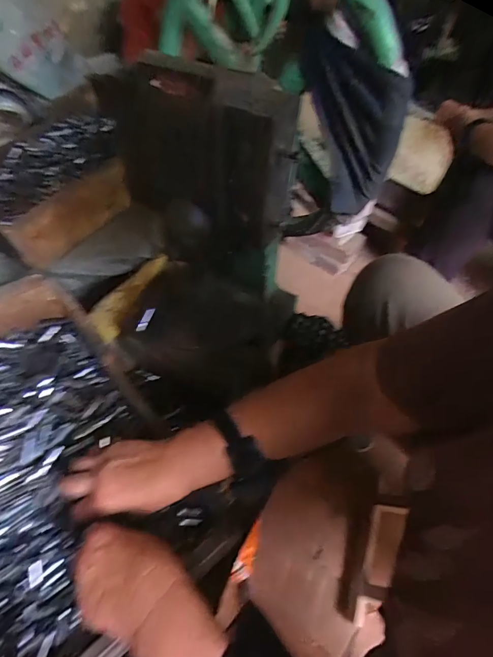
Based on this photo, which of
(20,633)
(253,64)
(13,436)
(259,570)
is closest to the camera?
(20,633)

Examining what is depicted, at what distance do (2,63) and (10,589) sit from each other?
162.7 centimetres

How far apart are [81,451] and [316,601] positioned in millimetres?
540

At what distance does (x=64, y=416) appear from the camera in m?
0.504

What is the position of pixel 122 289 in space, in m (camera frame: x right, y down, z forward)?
(-0.225, -0.071, 0.695)

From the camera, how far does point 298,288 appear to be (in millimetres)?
1335

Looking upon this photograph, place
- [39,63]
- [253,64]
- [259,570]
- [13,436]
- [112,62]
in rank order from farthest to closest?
[112,62] → [39,63] → [253,64] → [259,570] → [13,436]

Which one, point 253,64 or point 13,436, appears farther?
point 253,64

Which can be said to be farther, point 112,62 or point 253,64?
point 112,62

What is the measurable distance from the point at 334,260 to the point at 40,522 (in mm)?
1070

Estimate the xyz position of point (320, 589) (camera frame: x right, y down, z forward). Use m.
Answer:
(0.141, 0.494, 0.725)

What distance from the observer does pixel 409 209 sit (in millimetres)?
1093

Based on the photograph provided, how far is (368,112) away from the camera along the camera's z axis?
0.427 m

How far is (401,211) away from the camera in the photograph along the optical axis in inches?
43.89

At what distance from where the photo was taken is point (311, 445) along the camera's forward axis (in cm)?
41.8

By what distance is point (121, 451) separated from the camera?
413 millimetres

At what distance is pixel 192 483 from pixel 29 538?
196 millimetres

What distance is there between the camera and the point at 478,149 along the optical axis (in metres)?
0.873

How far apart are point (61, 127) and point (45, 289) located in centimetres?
46.9

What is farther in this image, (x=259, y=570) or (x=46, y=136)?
(x=46, y=136)

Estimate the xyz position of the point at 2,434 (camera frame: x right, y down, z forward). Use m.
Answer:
(-0.294, 0.128, 0.462)

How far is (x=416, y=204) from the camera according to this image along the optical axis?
1079mm

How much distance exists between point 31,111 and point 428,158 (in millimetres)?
1509
